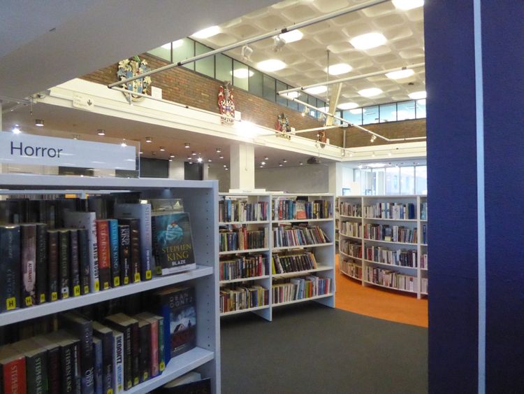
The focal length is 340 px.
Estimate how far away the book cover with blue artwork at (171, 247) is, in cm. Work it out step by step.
Opposite edges: (172, 212), (172, 273)
True span ≈ 27.6 cm
Span in pixels = 273 - 212 = 61 px
Distance = focal length * true span / span in pixels = 340 * 27.6 / 61 = 153.8 cm
